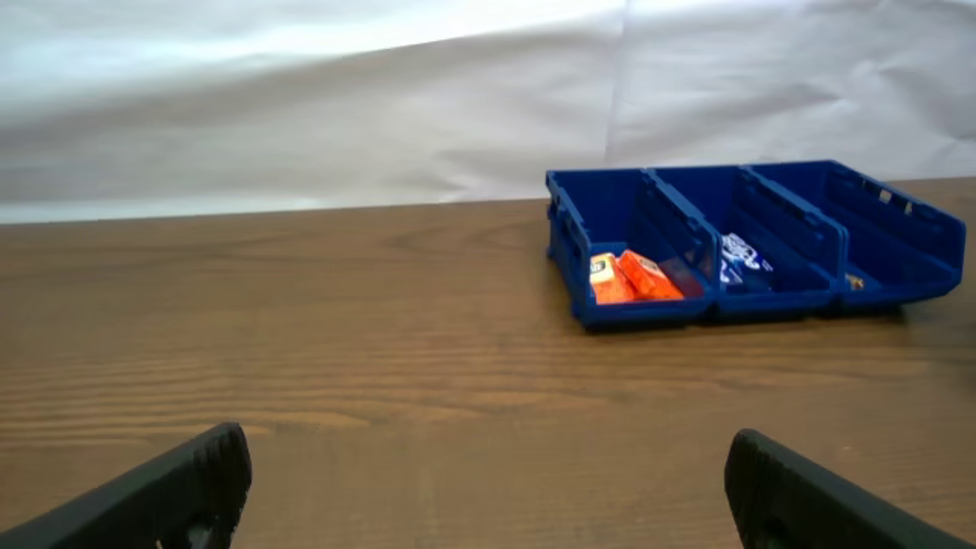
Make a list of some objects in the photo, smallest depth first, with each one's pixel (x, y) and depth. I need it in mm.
- orange snack packet: [648, 281]; 389 mm
- orange snack packet: [609, 284]; 392 mm
- blue plastic bin: [804, 247]; 395 mm
- blue plastic bin: [905, 249]; 401 mm
- blue snack packet: [743, 269]; 420 mm
- blue plastic bin: [589, 212]; 488 mm

